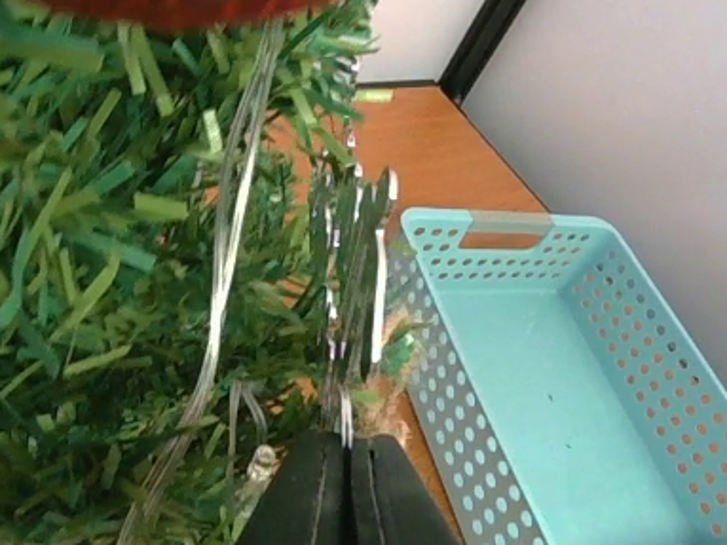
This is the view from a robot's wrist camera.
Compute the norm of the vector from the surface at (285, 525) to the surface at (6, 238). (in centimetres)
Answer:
3.8
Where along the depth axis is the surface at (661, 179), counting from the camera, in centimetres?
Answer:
74.3
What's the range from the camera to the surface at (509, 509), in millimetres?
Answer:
430
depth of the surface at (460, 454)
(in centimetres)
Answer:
47.2
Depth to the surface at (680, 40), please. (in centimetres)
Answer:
69.8
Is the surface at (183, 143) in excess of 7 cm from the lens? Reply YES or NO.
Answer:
YES
